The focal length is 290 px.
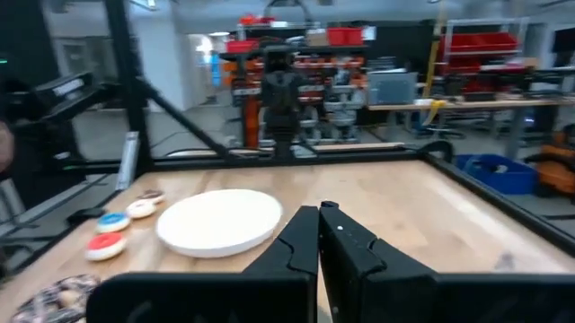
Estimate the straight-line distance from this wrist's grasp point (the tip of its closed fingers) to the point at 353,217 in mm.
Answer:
390

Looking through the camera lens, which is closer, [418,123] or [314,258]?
[314,258]

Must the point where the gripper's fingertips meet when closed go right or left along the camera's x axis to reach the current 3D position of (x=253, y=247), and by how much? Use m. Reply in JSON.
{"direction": "left", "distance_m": 0.060}

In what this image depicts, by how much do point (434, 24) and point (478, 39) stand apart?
0.509 metres

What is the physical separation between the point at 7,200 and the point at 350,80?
2.790 meters

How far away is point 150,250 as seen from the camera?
1.352 ft

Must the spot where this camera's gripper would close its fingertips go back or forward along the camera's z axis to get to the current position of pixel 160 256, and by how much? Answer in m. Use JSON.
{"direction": "forward", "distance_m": 0.291}

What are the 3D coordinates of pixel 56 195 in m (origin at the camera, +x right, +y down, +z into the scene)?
(-2.145, 0.295, 2.653)

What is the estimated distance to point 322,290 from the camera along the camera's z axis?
0.329m

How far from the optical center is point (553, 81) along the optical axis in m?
2.621

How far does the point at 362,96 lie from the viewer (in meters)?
2.189

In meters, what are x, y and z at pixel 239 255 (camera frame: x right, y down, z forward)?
(-0.067, 0.125, 0.394)

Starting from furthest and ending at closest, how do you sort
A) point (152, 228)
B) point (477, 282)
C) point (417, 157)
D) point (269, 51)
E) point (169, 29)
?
point (169, 29) > point (417, 157) > point (269, 51) > point (152, 228) > point (477, 282)

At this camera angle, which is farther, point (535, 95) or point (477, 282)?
point (535, 95)

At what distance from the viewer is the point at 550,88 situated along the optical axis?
8.670 ft

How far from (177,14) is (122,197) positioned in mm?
4562

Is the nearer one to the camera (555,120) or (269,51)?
(269,51)

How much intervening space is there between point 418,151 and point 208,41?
4.340m

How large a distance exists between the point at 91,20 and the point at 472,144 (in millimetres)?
5034

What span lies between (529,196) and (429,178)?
2.178m

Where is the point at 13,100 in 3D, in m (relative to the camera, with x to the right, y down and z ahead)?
(-0.580, -0.131, 0.606)

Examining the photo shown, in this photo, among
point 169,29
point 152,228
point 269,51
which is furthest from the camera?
point 169,29

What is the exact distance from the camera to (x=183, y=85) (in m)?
4.527

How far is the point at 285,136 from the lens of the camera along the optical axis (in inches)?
28.77

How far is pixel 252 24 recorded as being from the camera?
3.344 m

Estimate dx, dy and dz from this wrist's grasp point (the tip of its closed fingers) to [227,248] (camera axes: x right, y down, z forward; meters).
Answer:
(-0.091, 0.093, 0.273)

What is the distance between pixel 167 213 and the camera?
47.2cm
